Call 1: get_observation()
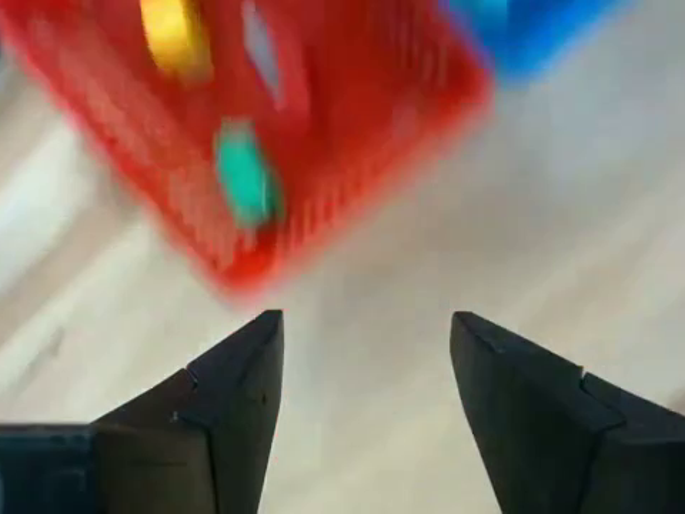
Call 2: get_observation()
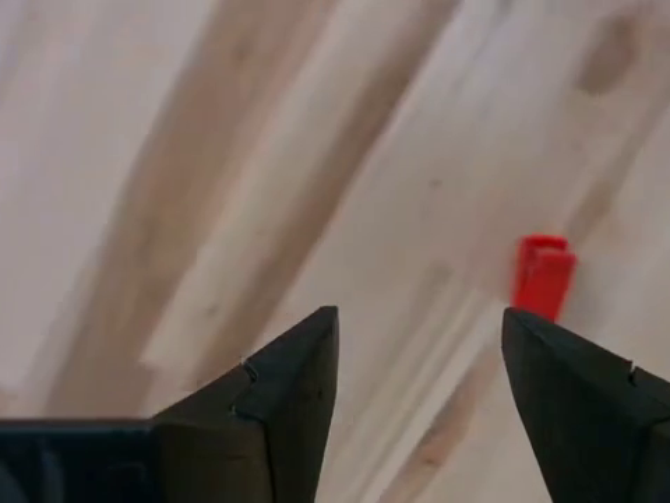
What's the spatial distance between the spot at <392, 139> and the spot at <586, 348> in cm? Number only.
13.5
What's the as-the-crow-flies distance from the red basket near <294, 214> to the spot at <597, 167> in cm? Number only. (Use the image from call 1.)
13.1
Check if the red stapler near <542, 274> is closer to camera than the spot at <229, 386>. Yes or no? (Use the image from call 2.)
no
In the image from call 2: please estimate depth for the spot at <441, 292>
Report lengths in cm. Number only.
19.9
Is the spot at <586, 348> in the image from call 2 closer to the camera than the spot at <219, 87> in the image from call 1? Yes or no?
yes
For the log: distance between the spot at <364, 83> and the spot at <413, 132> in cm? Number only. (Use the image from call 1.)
3.0
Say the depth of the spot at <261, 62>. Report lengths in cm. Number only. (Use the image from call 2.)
19.5
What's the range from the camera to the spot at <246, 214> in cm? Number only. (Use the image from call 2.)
20.4
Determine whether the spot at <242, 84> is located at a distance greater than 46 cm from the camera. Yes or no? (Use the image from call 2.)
no
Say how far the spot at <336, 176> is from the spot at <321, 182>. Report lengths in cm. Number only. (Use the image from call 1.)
0.7
